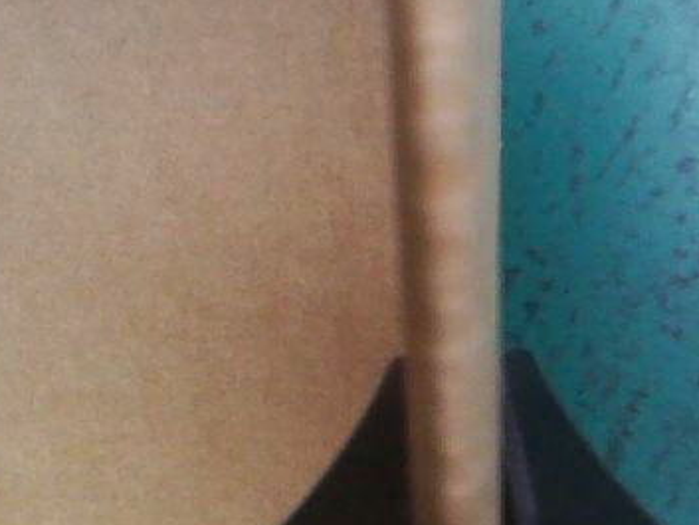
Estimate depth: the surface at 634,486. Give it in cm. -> 22.5
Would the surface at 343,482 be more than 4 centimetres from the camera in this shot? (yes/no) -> yes
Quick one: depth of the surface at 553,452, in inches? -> 3.7
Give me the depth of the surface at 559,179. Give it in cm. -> 23.3
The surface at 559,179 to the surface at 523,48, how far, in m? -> 0.034
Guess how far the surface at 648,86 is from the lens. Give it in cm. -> 22.5
